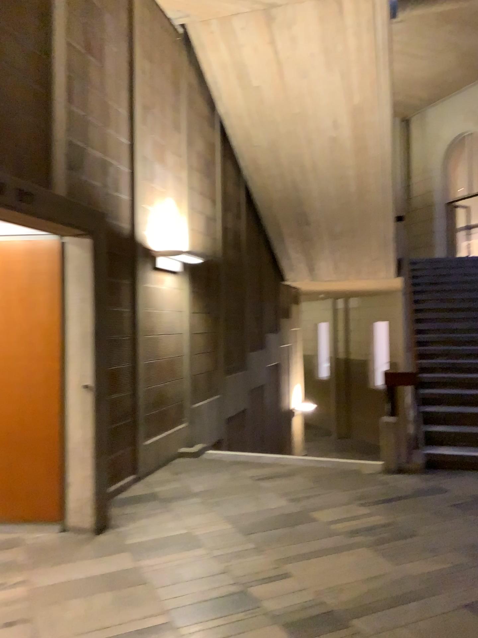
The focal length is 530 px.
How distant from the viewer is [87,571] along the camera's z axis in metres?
3.10

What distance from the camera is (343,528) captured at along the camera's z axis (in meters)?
3.68

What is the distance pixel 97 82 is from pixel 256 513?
378cm

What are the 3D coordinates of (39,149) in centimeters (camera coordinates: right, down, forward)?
(-140, -115, 376)

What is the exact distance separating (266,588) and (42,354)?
211 cm

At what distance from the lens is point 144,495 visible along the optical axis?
4.48 metres

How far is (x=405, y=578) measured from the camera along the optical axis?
2.96 metres

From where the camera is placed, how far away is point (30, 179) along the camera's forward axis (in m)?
3.65

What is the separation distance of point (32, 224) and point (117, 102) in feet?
7.23

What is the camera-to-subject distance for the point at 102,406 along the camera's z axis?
4637 mm

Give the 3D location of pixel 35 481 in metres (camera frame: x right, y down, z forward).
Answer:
(-1.41, 1.18, 3.70)

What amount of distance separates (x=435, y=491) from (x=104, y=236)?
3559mm

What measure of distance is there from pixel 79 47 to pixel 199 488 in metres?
3.81

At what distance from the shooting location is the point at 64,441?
12.1 feet

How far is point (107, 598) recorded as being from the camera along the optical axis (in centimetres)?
278

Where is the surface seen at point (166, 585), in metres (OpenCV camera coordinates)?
(-0.39, 1.49, 2.90)

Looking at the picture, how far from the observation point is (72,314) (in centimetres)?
368

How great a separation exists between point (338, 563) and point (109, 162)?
146 inches
